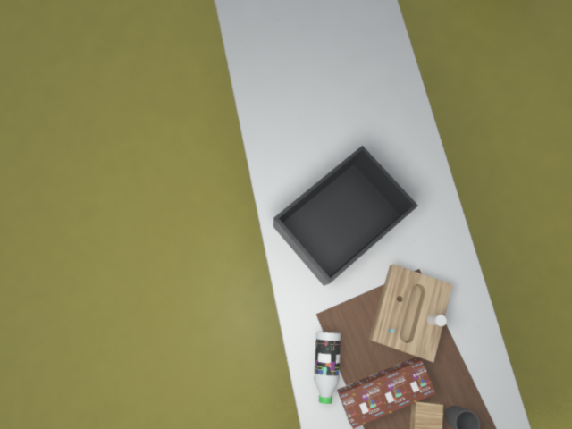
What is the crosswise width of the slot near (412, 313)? 0.033 meters.
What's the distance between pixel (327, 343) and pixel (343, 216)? 0.305 meters.
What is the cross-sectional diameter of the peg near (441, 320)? 0.023 meters.
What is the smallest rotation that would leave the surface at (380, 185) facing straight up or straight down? 89 degrees.
